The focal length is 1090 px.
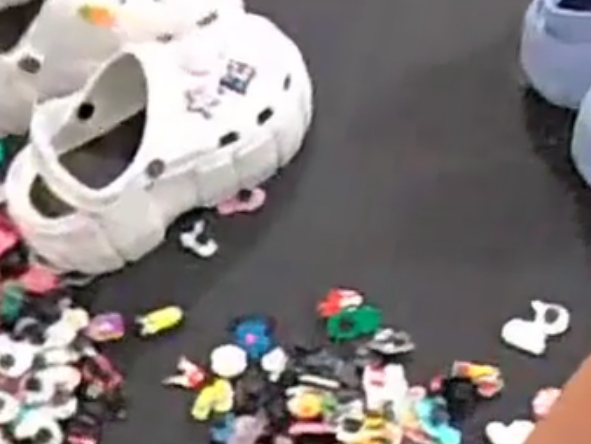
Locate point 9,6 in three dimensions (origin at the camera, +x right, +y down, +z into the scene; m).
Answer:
(-0.223, -0.169, 0.927)

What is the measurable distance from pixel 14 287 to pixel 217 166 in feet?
0.558

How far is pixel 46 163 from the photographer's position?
0.796 m

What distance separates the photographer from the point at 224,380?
29.70 inches

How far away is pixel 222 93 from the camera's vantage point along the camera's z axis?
2.681ft

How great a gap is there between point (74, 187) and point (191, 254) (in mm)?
112

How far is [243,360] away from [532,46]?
0.324 m

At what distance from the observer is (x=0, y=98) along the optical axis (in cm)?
91.4

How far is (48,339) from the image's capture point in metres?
0.791

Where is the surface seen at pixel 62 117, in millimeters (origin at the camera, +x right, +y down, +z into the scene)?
(-165, -73, 823)

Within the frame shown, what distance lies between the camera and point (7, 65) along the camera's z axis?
0.879 metres

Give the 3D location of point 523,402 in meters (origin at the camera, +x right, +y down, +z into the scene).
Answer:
(0.150, 0.119, 0.704)

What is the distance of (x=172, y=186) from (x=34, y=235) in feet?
0.329

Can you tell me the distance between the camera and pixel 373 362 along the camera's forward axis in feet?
2.432

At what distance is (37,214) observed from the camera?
31.03 inches

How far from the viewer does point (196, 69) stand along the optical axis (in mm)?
821
